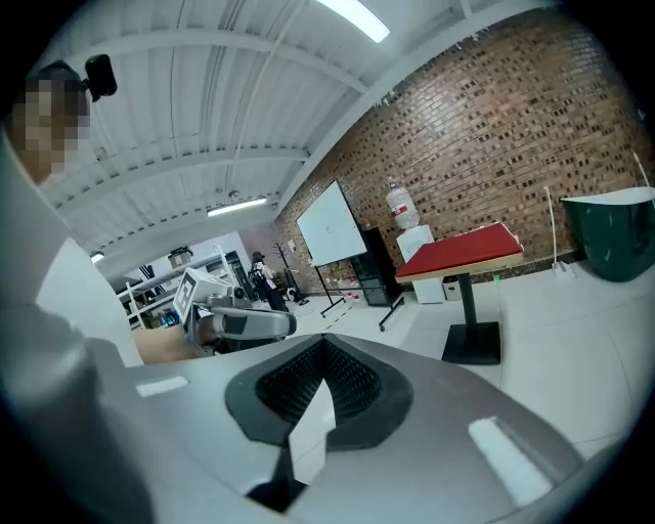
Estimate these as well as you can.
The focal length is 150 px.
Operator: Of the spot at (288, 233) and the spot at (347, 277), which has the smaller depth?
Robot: The spot at (347, 277)
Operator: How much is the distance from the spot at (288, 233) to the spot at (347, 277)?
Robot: 2.44 m
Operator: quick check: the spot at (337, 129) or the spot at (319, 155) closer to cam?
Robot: The spot at (337, 129)
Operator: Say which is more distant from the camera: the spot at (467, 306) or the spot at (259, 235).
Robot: The spot at (259, 235)
